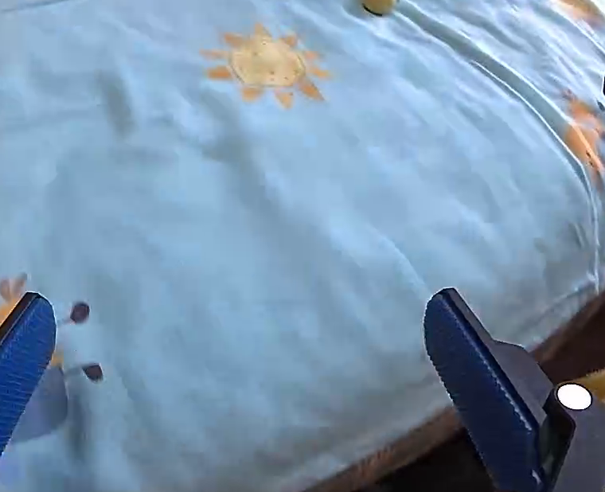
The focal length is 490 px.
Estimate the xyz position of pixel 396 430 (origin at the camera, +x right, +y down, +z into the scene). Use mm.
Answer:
(35, 69, 171)

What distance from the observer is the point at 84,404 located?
0.13 m

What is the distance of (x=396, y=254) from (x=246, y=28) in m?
0.15

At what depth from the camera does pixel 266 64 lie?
226 mm

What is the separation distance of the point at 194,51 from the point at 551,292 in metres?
0.21

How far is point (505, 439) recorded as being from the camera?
0.264 feet

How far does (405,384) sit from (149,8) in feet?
0.77

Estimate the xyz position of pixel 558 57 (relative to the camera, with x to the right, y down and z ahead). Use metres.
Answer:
(0.170, -0.112, 0.270)

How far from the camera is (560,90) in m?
0.25

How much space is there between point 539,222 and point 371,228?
0.08 metres

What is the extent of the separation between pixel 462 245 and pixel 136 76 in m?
0.16

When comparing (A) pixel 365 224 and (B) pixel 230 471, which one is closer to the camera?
(B) pixel 230 471

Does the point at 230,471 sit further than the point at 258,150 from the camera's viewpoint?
No

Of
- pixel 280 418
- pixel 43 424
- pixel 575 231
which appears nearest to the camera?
pixel 43 424

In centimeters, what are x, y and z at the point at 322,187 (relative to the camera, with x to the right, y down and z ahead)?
(0.7, -2.2, 18.6)

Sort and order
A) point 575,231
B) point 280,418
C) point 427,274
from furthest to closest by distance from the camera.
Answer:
1. point 575,231
2. point 427,274
3. point 280,418

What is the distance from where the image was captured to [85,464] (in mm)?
122

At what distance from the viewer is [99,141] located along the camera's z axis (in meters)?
0.18

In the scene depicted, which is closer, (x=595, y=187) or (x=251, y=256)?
(x=251, y=256)

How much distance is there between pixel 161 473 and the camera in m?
0.13

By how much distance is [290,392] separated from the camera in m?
0.15

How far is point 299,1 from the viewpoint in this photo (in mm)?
271
